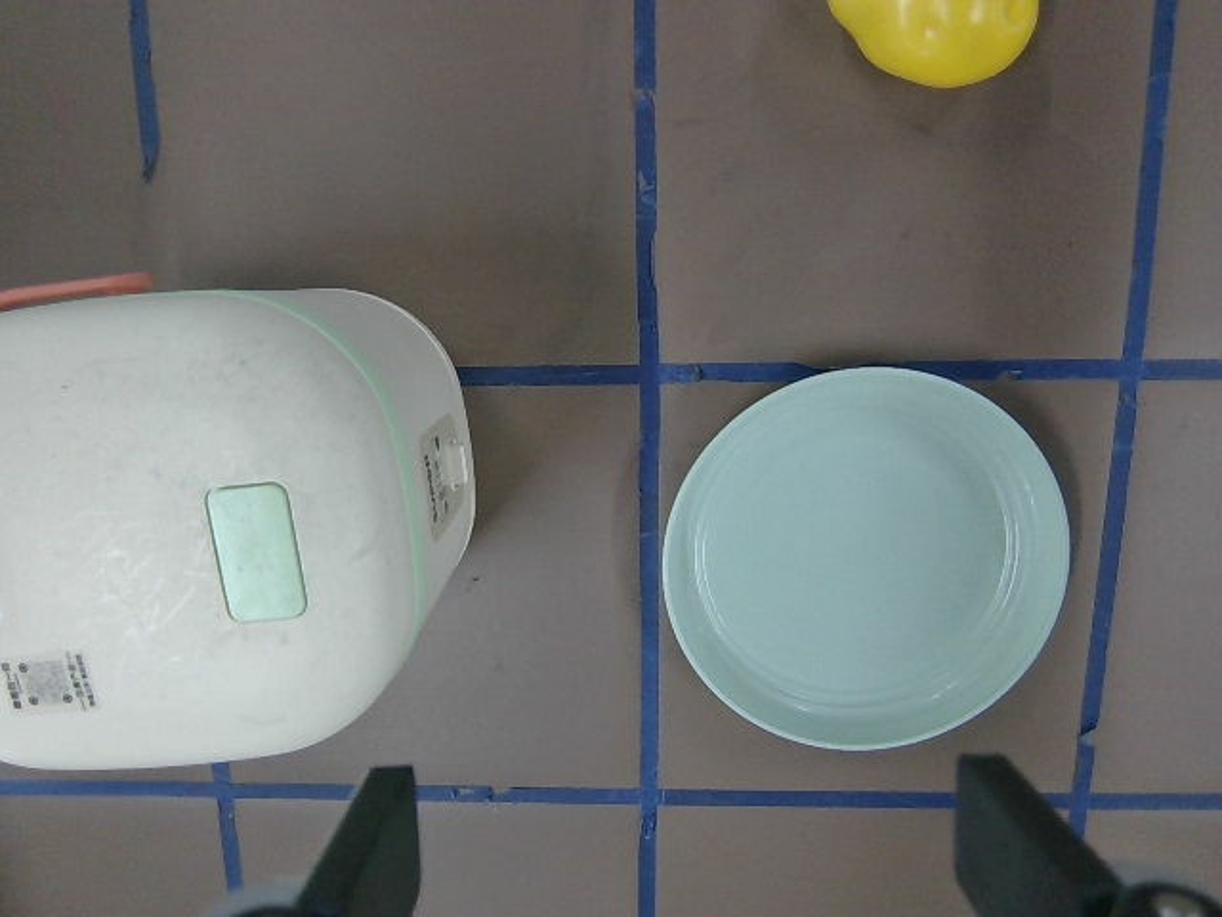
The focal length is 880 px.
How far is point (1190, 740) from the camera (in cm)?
47.9
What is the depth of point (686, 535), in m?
0.449
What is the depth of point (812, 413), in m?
0.437
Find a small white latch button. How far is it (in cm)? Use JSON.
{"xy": [451, 469], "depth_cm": 37.8}
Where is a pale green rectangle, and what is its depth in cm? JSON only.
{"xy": [256, 554], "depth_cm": 28.1}
